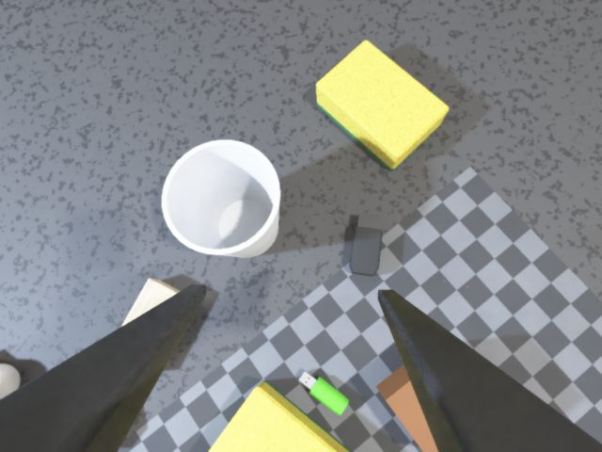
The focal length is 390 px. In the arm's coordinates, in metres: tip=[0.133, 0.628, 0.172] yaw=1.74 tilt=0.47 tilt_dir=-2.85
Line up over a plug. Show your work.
Plug: at (366, 246)
Going straight down, the gripper lands at: (308, 305)
Gap right in the picture ≈ 0.047 m
Gap up in the picture ≈ 0.047 m
Picture right, in the arm's axes = (cos(yaw), sin(yaw)) = (cos(1.74), sin(1.74)) = (-0.168, 0.986)
Picture up, in the arm's axes = (-sin(yaw), cos(yaw)) = (-0.986, -0.168)
Move = gap right * picture right + gap up * picture up = 0.047 * (-0.168, 0.986) + 0.047 * (-0.986, -0.168) = (-0.054, 0.038) m
Target = tip + move = (0.133, 0.628) + (-0.054, 0.038) = (0.079, 0.666) m
Distance to move = sqrt((-0.054)^2 + 0.038^2) = 0.066 m
Lined up to begin with (within 0.02 m)? 0.066 >= 0.02, so no
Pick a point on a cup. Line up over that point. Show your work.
Cup: at (223, 200)
Going straight down, the gripper lands at: (308, 305)
Gap right in the picture ≈ -0.074 m
Gap up in the picture ≈ 0.086 m
Picture right, in the arm's axes = (cos(yaw), sin(yaw)) = (cos(1.74), sin(1.74)) = (-0.168, 0.986)
Picture up, in the arm's axes = (-sin(yaw), cos(yaw)) = (-0.986, -0.168)
Move = gap right * picture right + gap up * picture up = -0.074 * (-0.168, 0.986) + 0.086 * (-0.986, -0.168) = (-0.072, -0.087) m
Target = tip + move = (0.133, 0.628) + (-0.072, -0.087) = (0.061, 0.541) m
Distance to move = sqrt((-0.072)^2 + (-0.087)^2) = 0.113 m
Lined up to begin with (within 0.02 m)? 0.113 >= 0.02, so no
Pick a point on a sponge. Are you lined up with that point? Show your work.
Sponge: at (379, 104)
Going straight down, the gripper lands at: (308, 305)
Gap right in the picture ≈ 0.059 m
Gap up in the picture ≈ 0.164 m
Picture right, in the arm's axes = (cos(yaw), sin(yaw)) = (cos(1.74), sin(1.74)) = (-0.168, 0.986)
Picture up, in the arm's axes = (-sin(yaw), cos(yaw)) = (-0.986, -0.168)
Move = gap right * picture right + gap up * picture up = 0.059 * (-0.168, 0.986) + 0.164 * (-0.986, -0.168) = (-0.172, 0.031) m
Target = tip + move = (0.133, 0.628) + (-0.172, 0.031) = (-0.039, 0.659) m
Distance to move = sqrt((-0.172)^2 + 0.031^2) = 0.175 m
Lined up (within 0.02 m)? 0.175 >= 0.02, so no
